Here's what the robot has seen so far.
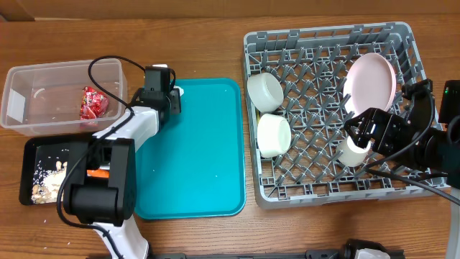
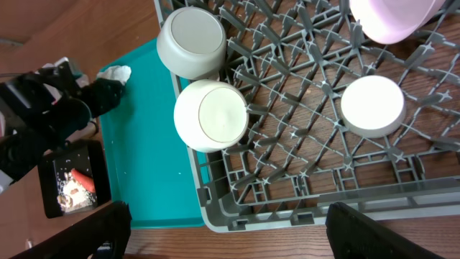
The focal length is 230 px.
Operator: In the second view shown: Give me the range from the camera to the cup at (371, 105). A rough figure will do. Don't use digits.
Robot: two hundred forty-two millimetres
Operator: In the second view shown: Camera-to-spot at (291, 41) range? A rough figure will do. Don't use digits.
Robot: three hundred eighty-five millimetres
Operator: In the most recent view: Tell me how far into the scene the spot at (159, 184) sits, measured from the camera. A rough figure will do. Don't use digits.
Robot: five hundred twenty-nine millimetres
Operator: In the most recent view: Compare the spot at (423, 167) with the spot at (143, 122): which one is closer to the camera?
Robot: the spot at (423, 167)
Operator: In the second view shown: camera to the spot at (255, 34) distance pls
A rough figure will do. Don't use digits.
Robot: three hundred ninety-two millimetres
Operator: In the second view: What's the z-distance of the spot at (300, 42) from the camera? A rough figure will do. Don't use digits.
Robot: three hundred sixty-five millimetres
